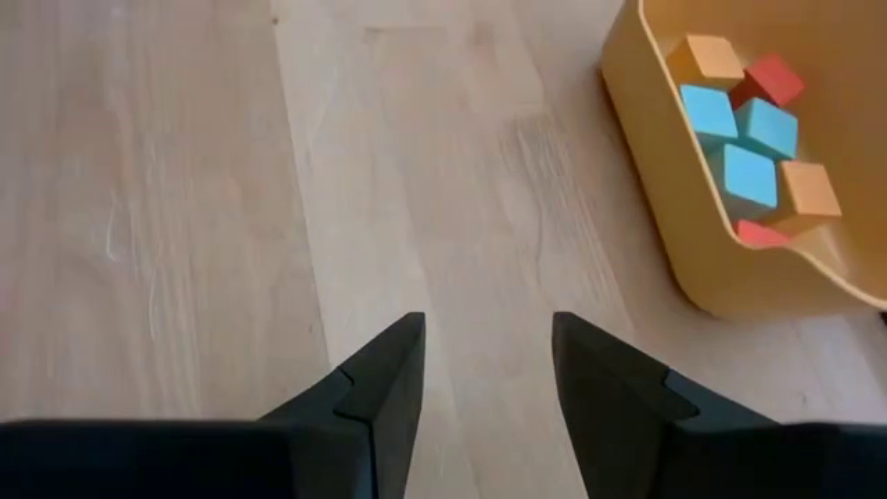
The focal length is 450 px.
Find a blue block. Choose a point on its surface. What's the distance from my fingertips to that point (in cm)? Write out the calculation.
Where the fingertips would meet: at (489, 329), depth ≈ 10.9 cm
Blue block: at (768, 125), depth ≈ 23.9 cm
Ahead = object depth − fingertip depth = 23.9 − 10.9 = 13.0 cm
Right of the fingertips ≈ 16.2 cm
Down from the fingertips ≈ -8.7 cm
Distance = √(ahead² + right² + down²) = √(13.0² + 16.2² + (-8.7)²) = 22.5 cm
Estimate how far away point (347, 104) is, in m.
0.23
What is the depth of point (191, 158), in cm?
19.9
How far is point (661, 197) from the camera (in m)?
0.23
